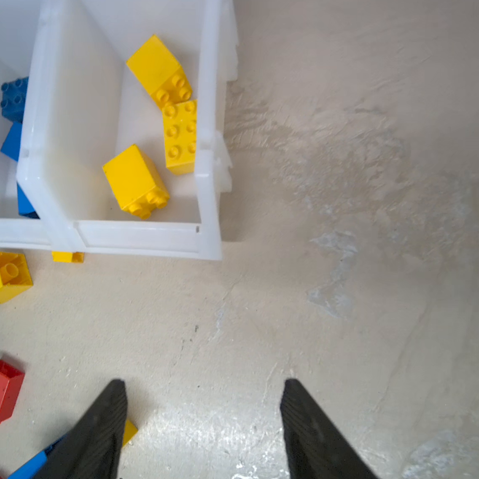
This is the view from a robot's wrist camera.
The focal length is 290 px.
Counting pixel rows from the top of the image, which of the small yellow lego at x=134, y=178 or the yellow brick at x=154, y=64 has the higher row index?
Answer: The small yellow lego
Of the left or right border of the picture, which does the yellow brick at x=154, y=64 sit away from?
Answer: Right
